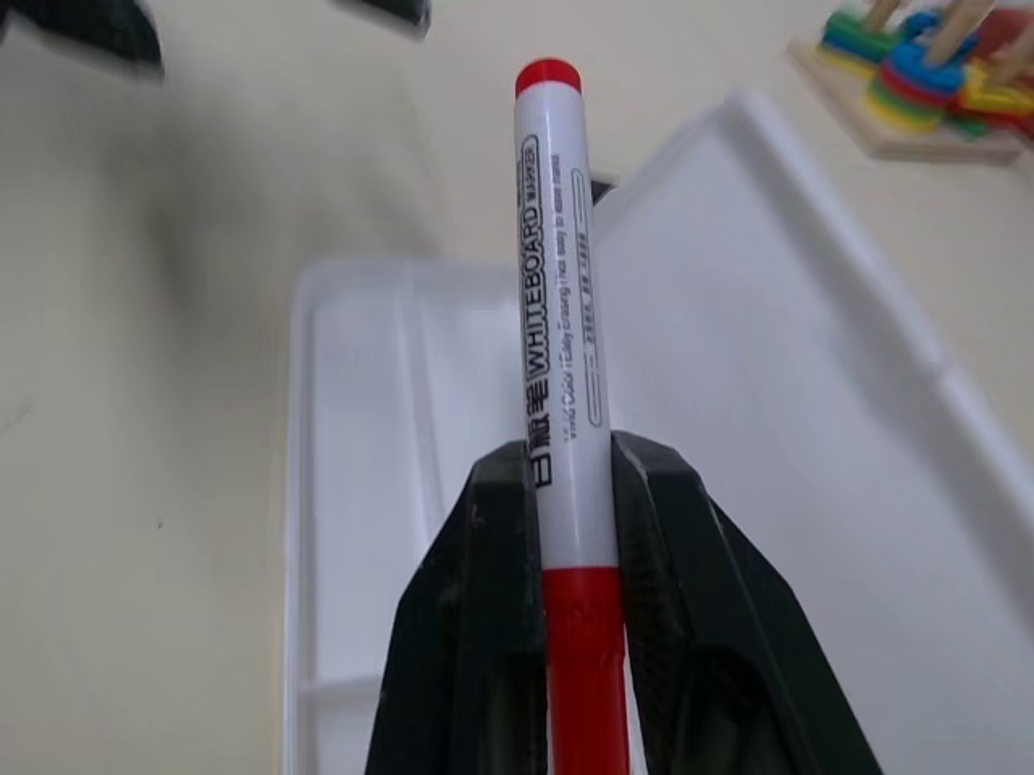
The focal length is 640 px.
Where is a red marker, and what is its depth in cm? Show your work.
Pixel: (566, 380)
Endpoints: (528, 421), (608, 415)
Apparent span = sqrt((608 - 528)^2 + (421 - 415)^2) = 80 px
Actual span: about 1.2 cm
Depth = focal length * actual span / apparent span = 640 * 1.2 / 80 = 9.6 cm
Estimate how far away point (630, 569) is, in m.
0.080
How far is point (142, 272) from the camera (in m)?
0.221
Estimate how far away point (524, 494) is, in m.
0.076
